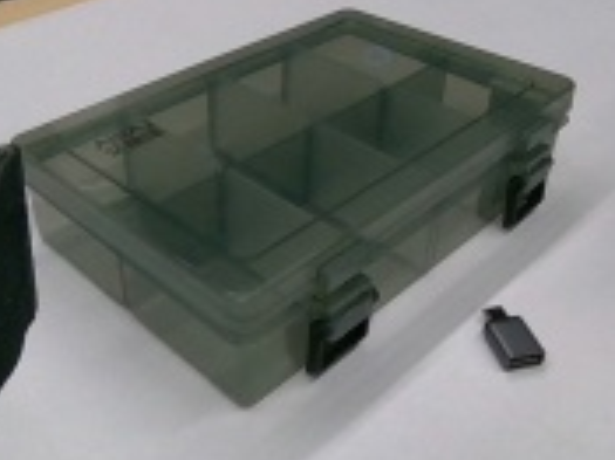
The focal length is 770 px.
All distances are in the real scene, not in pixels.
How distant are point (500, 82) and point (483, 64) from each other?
14 mm

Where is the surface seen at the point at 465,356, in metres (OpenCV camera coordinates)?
(0.055, 0.044, 0.269)

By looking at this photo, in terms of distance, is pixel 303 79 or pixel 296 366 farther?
pixel 303 79

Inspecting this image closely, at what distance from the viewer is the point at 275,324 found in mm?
231

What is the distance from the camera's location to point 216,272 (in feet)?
0.764

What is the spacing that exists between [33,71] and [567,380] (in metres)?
0.333

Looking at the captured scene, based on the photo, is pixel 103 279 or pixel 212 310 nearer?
pixel 212 310

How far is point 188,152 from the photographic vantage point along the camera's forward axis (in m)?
0.286

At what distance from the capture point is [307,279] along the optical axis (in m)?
0.234

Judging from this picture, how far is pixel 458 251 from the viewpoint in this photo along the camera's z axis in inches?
12.42

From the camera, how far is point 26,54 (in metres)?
0.451

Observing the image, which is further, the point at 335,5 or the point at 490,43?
the point at 335,5

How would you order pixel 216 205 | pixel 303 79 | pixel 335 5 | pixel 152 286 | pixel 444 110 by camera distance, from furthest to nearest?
pixel 335 5, pixel 303 79, pixel 444 110, pixel 216 205, pixel 152 286

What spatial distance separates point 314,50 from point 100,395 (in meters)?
0.210

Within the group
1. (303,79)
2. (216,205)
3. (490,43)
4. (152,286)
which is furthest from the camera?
(490,43)

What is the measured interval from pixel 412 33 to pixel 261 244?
17.9cm

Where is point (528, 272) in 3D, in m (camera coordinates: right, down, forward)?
(0.088, 0.016, 0.307)

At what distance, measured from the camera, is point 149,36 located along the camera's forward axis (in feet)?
1.563

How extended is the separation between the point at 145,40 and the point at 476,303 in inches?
11.17

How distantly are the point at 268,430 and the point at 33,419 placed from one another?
0.074 m

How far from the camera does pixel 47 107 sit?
401 millimetres

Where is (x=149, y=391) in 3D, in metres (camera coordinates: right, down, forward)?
(-0.052, 0.053, 0.254)

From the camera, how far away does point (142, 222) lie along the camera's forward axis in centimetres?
25.4
